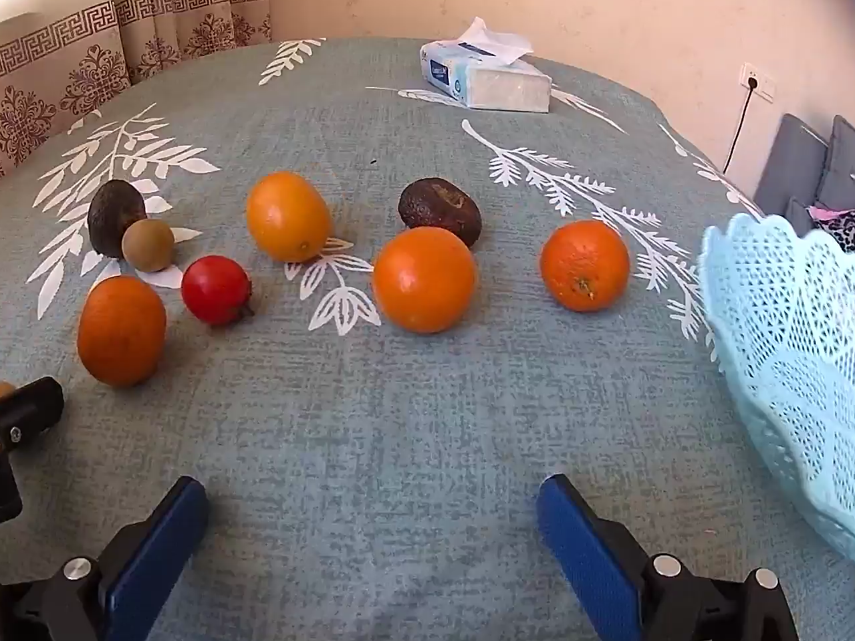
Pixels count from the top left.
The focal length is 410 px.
A tight bounding box around the orange fruit at (424, 278) must grow to also include the tomato at (217, 286). Which side edge has to be pushed outward, the right or left one?
left
Which piece, left or right, would the orange fruit at (424, 278) land in if the picture were sliced top to bottom at a point between the tomato at (217, 286) and the orange fruit at (424, 278)?
right
